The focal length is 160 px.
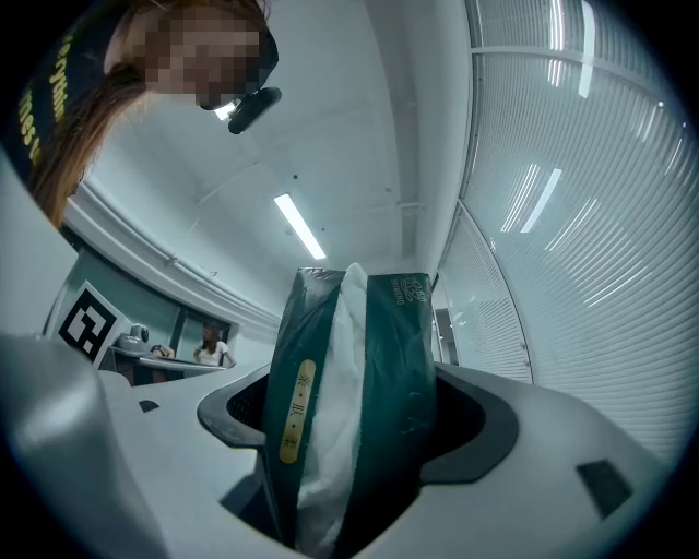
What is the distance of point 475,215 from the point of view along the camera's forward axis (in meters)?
1.057

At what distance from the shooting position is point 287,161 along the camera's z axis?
1.827 metres

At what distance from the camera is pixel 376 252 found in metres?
3.654

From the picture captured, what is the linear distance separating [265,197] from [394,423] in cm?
287.9

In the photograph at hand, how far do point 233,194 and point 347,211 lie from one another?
1870mm

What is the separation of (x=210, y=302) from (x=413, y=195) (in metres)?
3.566

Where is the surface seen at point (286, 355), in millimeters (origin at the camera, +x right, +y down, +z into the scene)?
(-34, 40, 80)

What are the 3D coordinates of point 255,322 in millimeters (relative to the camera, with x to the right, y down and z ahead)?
(-1856, 819, 2890)

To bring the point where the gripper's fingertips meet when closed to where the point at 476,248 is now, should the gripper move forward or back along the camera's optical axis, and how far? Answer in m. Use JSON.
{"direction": "forward", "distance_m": 1.029}

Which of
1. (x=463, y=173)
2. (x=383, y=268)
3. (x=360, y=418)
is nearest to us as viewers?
(x=360, y=418)

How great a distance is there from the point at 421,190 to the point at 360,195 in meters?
0.920

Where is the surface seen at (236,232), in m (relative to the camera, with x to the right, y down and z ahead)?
(-2.050, -0.868, 2.556)

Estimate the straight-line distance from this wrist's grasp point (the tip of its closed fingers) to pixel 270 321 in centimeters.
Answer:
363.3

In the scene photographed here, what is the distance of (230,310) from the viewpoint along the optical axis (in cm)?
238.0

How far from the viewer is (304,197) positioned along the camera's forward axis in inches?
92.22

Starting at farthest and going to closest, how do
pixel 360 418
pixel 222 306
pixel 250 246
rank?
pixel 250 246
pixel 222 306
pixel 360 418

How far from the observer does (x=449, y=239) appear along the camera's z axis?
1.631 metres

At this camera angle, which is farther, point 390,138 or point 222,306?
point 222,306

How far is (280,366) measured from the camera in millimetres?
77

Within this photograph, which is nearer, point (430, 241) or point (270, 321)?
point (430, 241)

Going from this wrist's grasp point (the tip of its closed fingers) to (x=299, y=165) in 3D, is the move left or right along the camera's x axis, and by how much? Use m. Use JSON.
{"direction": "left", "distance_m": 0.679}

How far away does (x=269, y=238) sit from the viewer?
298.4 cm

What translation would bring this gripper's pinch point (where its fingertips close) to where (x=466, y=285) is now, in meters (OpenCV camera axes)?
(1.111, -0.004, 1.282)

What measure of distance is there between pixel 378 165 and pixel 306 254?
2.274 metres

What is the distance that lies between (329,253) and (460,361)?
305.7cm

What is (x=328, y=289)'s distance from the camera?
3.81 inches
